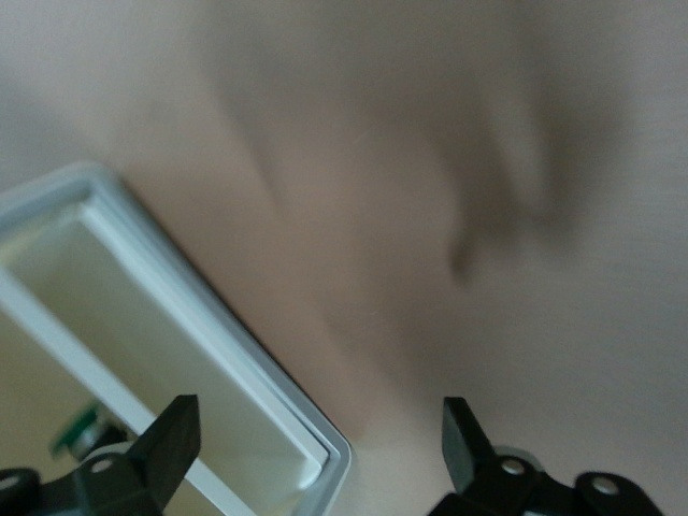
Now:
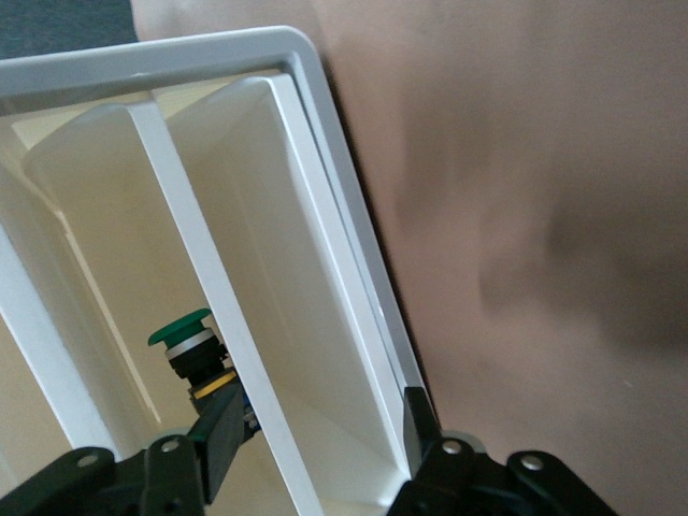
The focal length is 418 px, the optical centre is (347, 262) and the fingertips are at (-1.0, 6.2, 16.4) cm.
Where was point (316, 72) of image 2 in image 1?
[118, 188]
